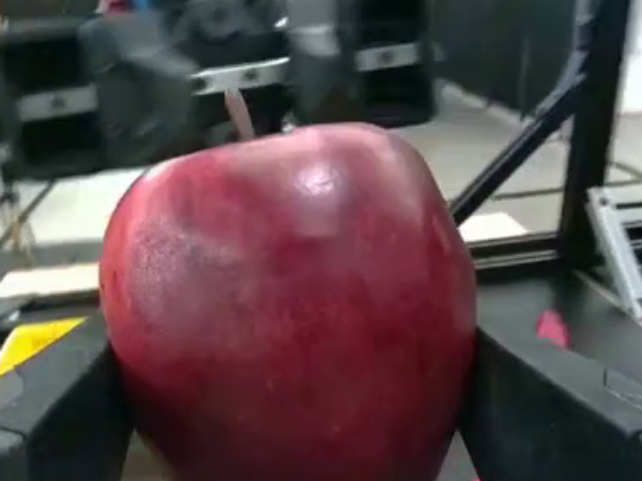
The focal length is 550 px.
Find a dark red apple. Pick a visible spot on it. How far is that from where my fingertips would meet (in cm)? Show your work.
Where the fingertips would meet: pixel (293, 323), depth ≈ 11.0 cm
Dark red apple: pixel (289, 272), depth ≈ 7.5 cm
Ahead = object depth - fingertip depth = 7.5 - 11.0 = -3.5 cm
Right of the fingertips ≈ -0.4 cm
Down from the fingertips ≈ -1.3 cm
Total distance = √(ahead² + right² + down²) = √((-3.5)² + (-0.4)² + (-1.3)²) = 3.8 cm
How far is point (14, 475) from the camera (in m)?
0.056
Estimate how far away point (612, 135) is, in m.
0.605
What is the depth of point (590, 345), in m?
0.535
